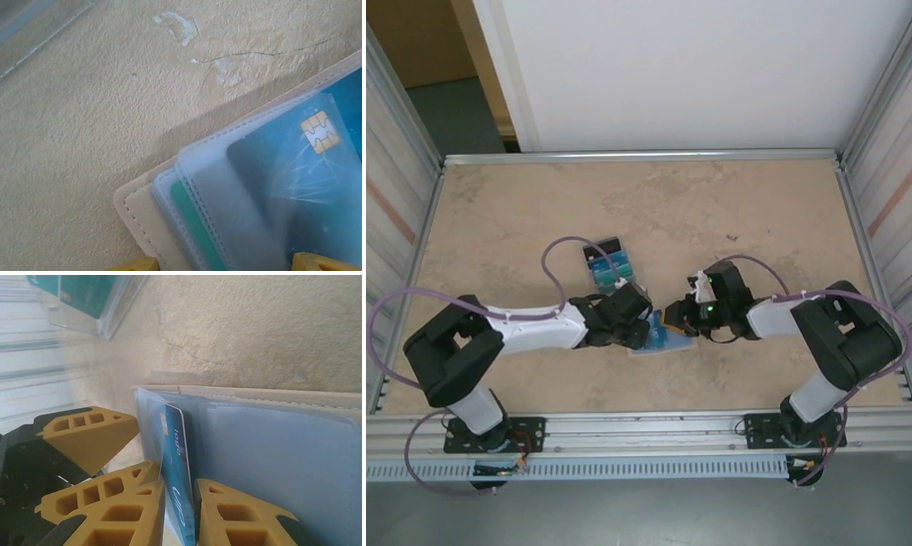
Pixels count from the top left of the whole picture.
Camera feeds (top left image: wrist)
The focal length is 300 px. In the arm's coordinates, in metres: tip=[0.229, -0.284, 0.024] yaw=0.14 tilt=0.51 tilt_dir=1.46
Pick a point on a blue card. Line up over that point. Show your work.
Blue card: at (323, 174)
Where the gripper would land: (224, 267)
Error right in the picture: about 0.028 m
Error up in the picture: about 0.029 m
Picture right, in the arm's axes = (cos(yaw), sin(yaw)) = (cos(0.14), sin(0.14)) = (0.990, 0.140)
Picture up, in the arm's axes = (-sin(yaw), cos(yaw)) = (-0.140, 0.990)
Move = error right * picture right + error up * picture up = 0.028 * (0.990, 0.140) + 0.029 * (-0.140, 0.990) = (0.024, 0.033) m
Goal = tip + move = (0.229, -0.284) + (0.024, 0.033) = (0.253, -0.251) m
Distance to move = sqrt(0.024^2 + 0.033^2) = 0.041 m
Lined up already (within 0.02 m)? 0.041 >= 0.02, so no
